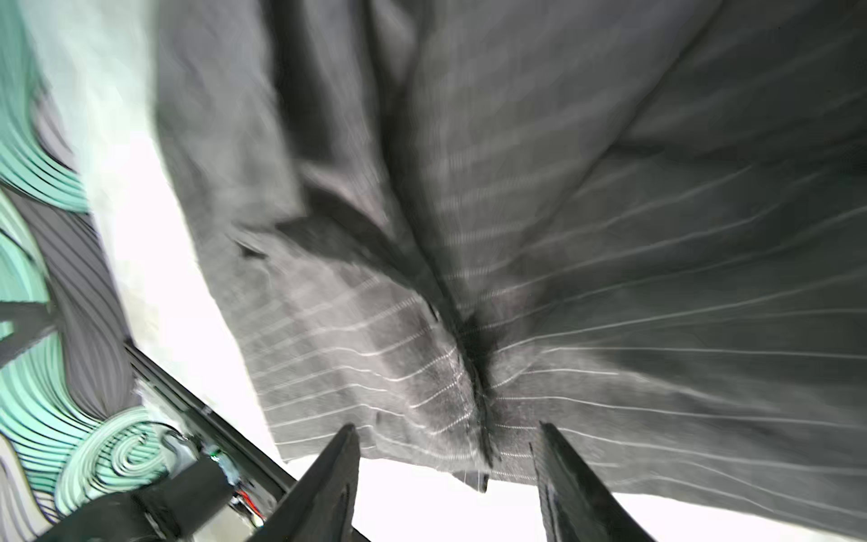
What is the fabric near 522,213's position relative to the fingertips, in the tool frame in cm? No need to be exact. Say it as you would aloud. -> right three centimetres; up five centimetres; forward four centimetres
